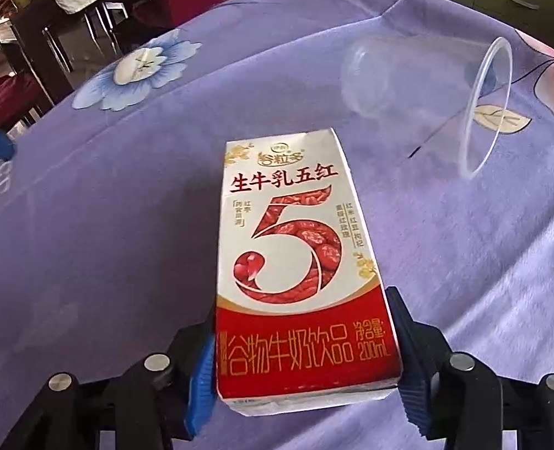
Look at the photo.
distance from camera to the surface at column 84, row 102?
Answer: I'd say 28.0 centimeters.
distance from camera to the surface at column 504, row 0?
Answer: I'd say 101.0 centimeters.
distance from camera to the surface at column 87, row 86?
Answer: I'd say 29.5 centimeters.
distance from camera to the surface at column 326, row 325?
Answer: I'd say 9.4 centimeters.
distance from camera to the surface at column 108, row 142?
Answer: I'd say 23.4 centimeters.
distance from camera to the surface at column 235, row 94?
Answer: I'd say 23.5 centimeters.
